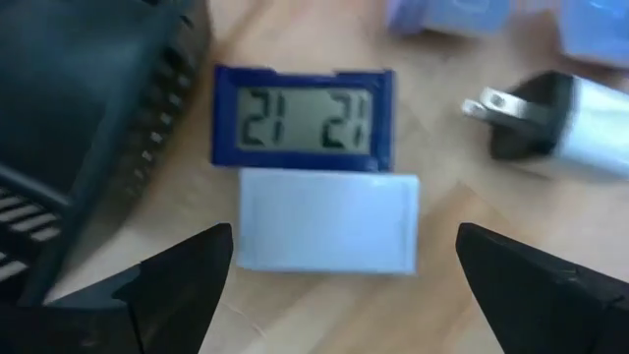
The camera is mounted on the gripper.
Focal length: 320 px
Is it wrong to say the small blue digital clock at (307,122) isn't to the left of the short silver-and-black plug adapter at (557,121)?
yes
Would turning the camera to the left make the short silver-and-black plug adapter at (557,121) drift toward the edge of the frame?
yes
